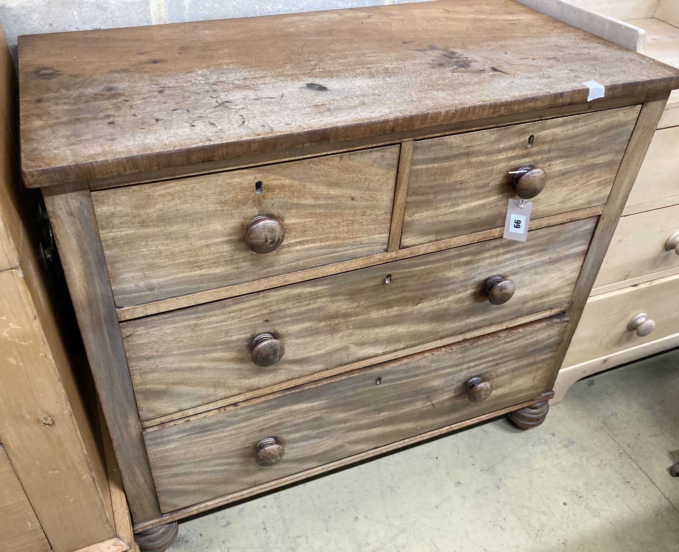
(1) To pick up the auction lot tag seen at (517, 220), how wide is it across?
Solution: About 4.3 centimeters
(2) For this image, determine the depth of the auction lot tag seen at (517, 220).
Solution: About 157.1 centimeters
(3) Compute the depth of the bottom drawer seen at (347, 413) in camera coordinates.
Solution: About 171.3 centimeters
